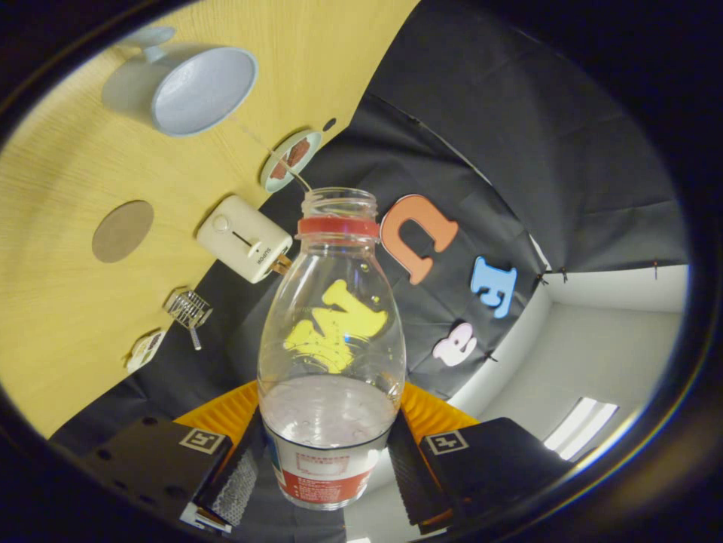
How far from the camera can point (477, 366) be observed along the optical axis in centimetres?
119.0

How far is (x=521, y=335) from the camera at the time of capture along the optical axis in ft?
4.215

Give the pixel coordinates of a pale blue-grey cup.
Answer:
[200,89]

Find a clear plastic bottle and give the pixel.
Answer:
[333, 332]

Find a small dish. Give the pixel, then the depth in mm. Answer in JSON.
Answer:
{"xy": [290, 159], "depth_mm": 504}

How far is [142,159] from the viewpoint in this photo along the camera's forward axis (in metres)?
0.149

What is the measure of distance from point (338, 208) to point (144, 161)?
24.8cm

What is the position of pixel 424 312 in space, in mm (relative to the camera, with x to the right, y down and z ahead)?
(268, 194, 1004)

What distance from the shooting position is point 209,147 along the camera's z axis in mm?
245

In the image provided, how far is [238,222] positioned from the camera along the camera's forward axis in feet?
1.322

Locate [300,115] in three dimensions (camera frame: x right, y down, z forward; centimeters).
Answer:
(-10.4, -34.8, 37.6)

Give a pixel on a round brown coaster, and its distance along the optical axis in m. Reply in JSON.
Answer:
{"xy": [123, 231], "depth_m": 0.194}

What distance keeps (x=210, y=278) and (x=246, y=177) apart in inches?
17.59

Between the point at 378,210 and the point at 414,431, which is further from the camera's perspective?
the point at 378,210

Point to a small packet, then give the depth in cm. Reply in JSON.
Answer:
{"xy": [146, 351], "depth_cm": 48.6}

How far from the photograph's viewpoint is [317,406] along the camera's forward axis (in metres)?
0.074

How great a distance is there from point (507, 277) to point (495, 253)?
0.178 m

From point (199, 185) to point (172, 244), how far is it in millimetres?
143

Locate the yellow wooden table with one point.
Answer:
(65, 302)

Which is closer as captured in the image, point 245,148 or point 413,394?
point 413,394

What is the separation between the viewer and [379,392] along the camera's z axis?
8.1 centimetres

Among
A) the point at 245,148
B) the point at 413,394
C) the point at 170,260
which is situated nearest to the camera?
the point at 413,394

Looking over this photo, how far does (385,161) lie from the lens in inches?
32.92
